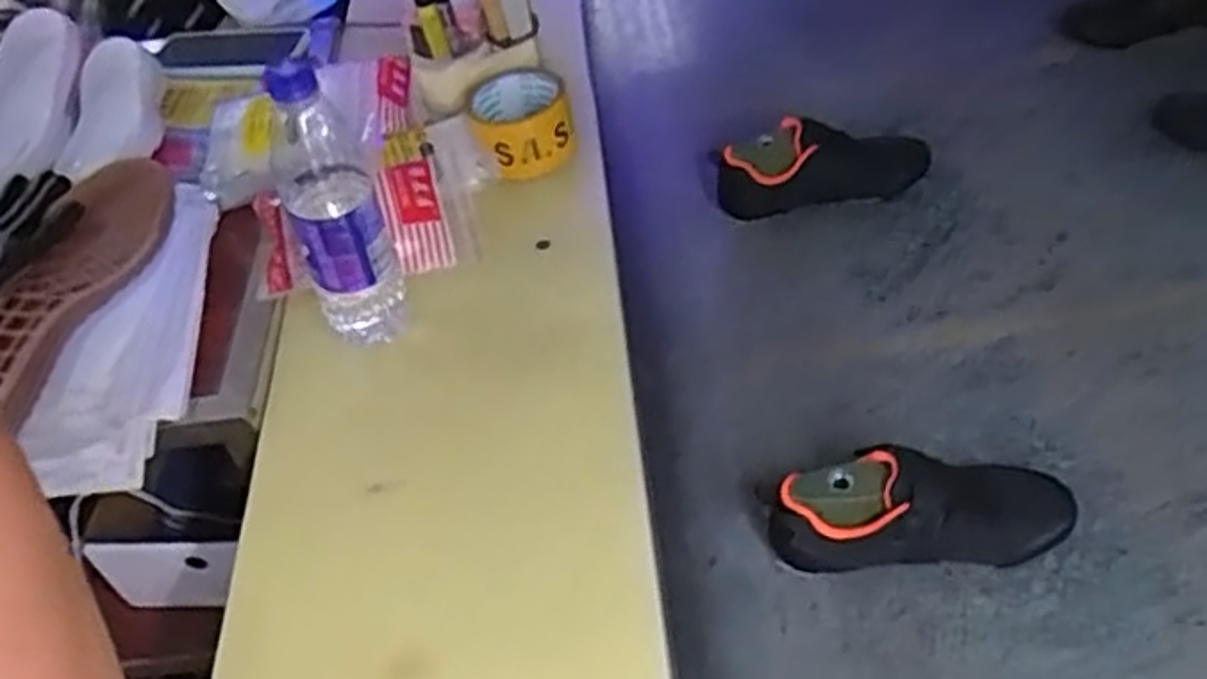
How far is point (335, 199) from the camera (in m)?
0.671
